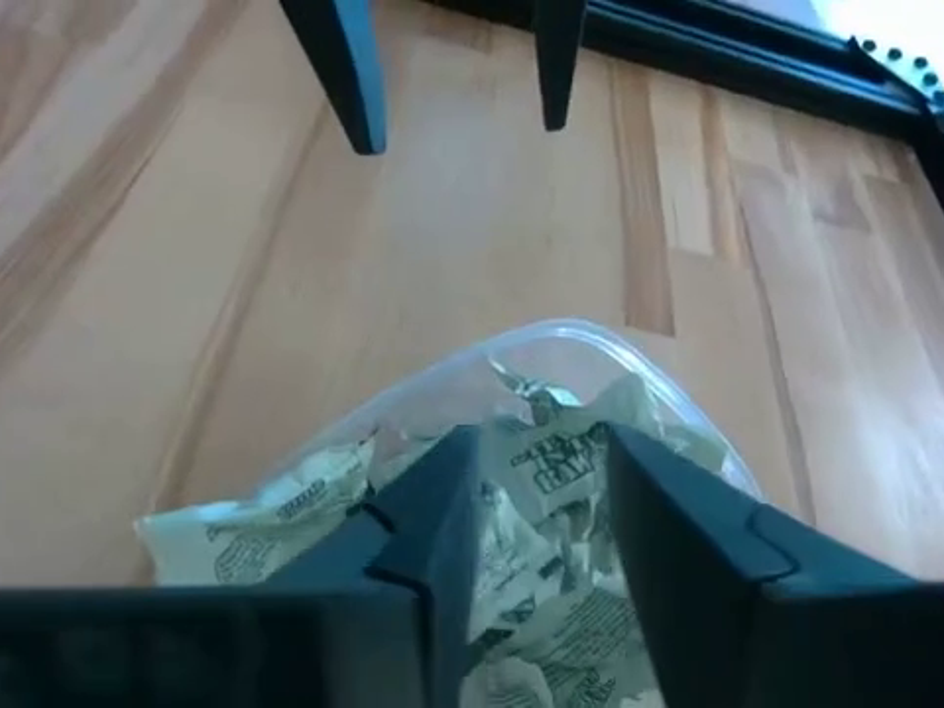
required vertical end effector shift to the packet at x=551, y=463, wrist frame = 26 millimetres down.
the packet at x=551, y=463 depth estimate = 159 millimetres.
